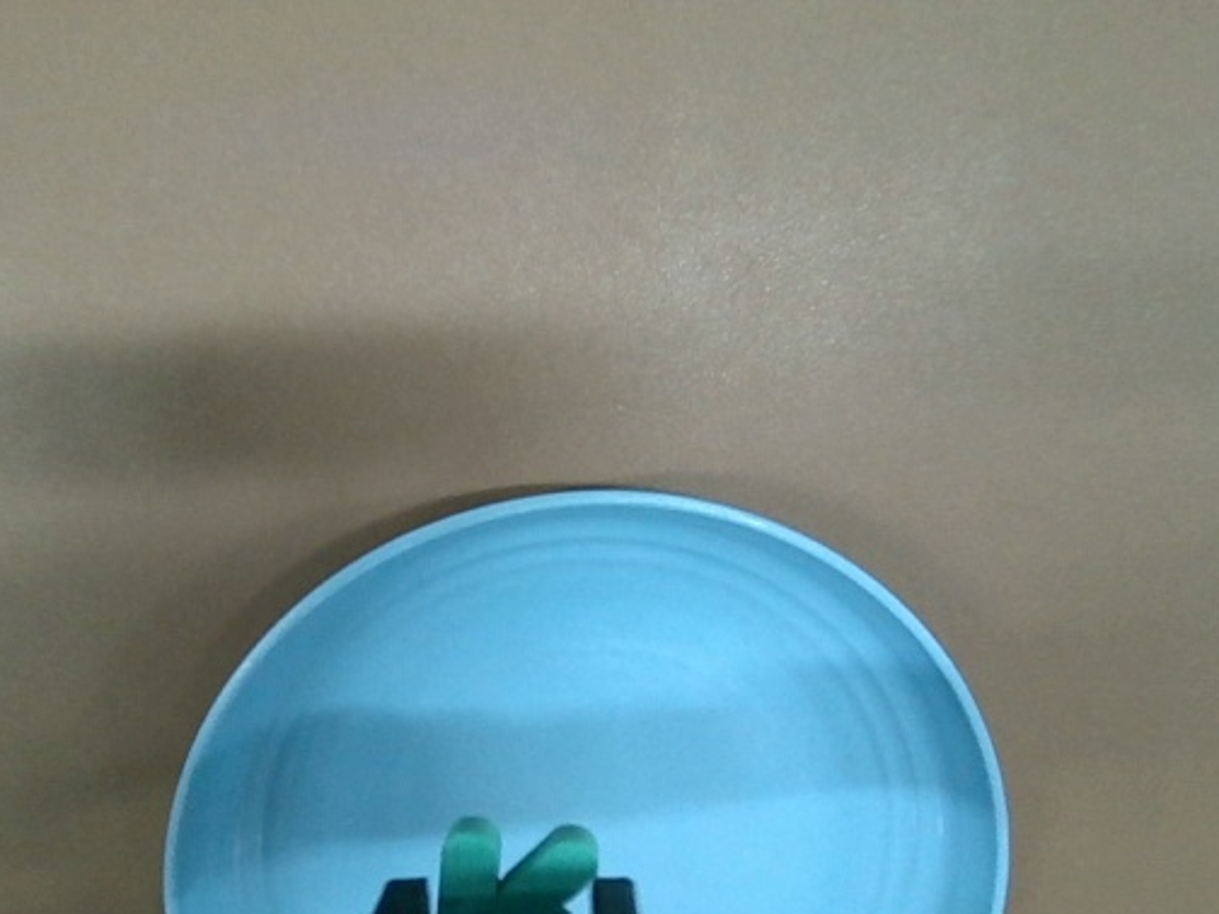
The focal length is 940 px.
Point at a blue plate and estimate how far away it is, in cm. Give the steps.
Position in the image: (654, 670)
Opposite edges: (187, 762), (997, 776)
Apparent span = √((997 - 187)² + (776 - 762)²) = 810 px
Real span ≈ 18.2 cm
Distance = focal length · real span / apparent span = 940 · 18.2 / 810 = 21.1 cm
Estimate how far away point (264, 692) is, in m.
0.205
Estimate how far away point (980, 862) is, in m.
0.225
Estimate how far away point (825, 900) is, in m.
0.243
